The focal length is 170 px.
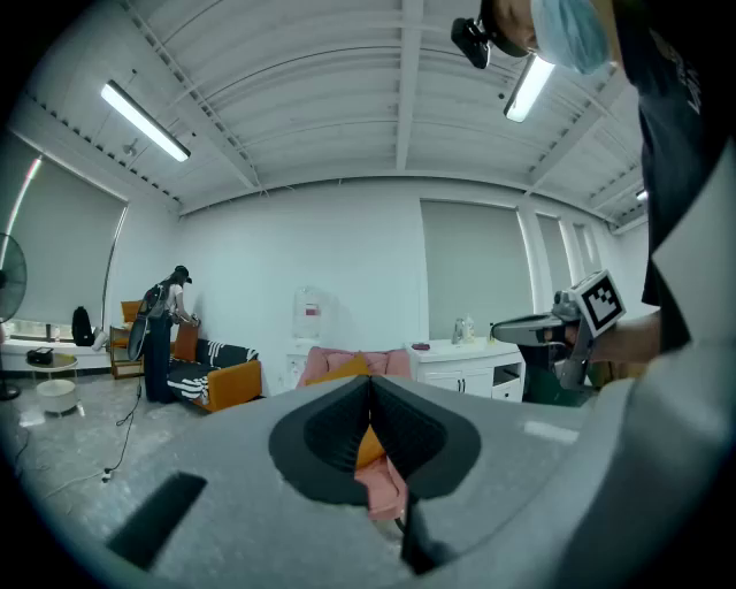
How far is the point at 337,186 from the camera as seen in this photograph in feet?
6.652

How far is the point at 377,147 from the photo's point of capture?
5.441 ft

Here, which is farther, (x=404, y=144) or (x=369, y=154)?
(x=369, y=154)

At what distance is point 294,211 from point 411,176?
1.569 metres

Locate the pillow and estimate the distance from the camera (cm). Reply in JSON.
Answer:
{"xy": [342, 371], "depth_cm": 88.6}

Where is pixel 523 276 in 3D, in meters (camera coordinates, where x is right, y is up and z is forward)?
(2.022, 0.182, 1.806)

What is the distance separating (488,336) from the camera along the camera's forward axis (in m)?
1.707

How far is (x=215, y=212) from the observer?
7.072ft

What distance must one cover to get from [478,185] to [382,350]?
2.466m

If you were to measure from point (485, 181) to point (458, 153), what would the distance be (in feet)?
1.745

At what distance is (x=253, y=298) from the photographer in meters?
1.852

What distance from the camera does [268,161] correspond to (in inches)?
67.65

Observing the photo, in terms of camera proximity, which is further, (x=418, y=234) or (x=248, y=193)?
(x=248, y=193)

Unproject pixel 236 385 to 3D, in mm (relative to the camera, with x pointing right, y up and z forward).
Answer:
(-1270, -920, 1309)

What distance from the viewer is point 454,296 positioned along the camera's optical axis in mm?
1804

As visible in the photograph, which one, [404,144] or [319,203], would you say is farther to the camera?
[319,203]

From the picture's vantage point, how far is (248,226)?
6.679 ft

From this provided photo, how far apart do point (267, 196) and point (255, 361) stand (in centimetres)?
220.5
